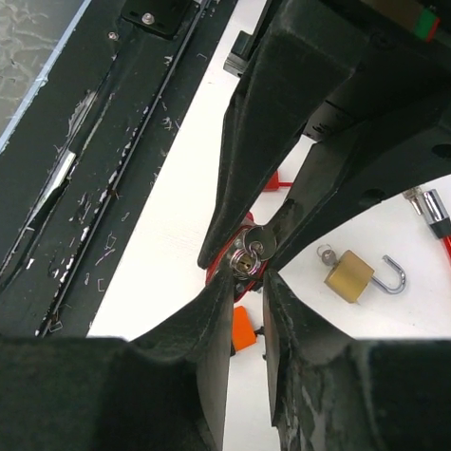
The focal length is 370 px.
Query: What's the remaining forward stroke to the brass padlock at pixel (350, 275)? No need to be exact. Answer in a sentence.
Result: Measured along the approach axis, the fingertips are short of the brass padlock at pixel (350, 275) by 15 cm.
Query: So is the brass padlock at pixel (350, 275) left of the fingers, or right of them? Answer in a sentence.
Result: With the gripper as reference, the brass padlock at pixel (350, 275) sits to the right.
